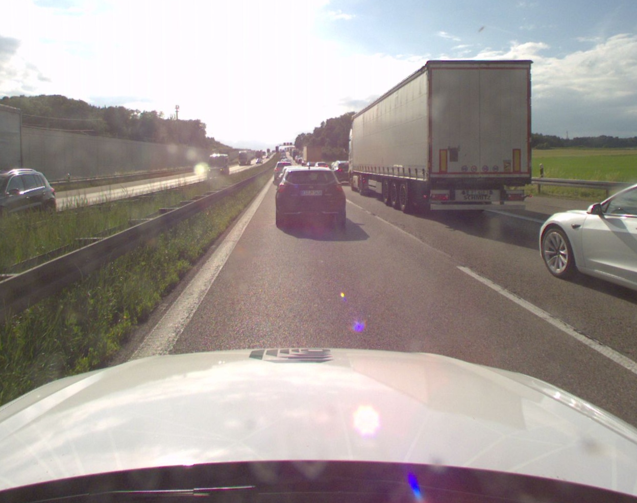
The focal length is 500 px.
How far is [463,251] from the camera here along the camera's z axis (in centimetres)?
867

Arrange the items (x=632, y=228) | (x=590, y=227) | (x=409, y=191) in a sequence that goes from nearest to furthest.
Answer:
(x=632, y=228) < (x=590, y=227) < (x=409, y=191)

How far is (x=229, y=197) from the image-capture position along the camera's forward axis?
18.1 m

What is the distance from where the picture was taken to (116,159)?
69.8 m

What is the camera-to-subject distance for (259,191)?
2731 centimetres

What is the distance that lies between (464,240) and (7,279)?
8.13 m

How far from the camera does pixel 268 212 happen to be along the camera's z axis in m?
15.7

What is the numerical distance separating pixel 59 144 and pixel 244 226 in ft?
161

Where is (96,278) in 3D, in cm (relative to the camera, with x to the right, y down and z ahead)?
(-221, 26, 489)

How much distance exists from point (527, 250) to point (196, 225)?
615 cm

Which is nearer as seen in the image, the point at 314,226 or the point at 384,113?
the point at 314,226

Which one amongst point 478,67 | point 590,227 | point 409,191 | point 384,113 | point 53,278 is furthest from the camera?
point 384,113

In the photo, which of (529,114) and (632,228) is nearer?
(632,228)

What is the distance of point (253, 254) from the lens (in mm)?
8516

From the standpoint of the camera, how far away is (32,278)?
3891 millimetres

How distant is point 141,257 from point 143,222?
1.15 m

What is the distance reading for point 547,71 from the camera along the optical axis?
1187cm

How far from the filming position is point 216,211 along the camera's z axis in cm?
1286

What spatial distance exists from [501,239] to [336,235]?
322 centimetres

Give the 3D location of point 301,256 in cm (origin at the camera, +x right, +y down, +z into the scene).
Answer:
(-29, 6, 826)

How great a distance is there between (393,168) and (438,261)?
874cm

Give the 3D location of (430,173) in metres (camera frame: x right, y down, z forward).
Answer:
(2.74, -1.92, 12.32)
